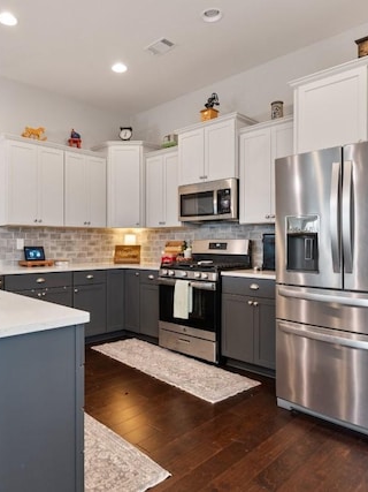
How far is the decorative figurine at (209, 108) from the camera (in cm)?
412.1
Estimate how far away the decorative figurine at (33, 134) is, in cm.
435.2
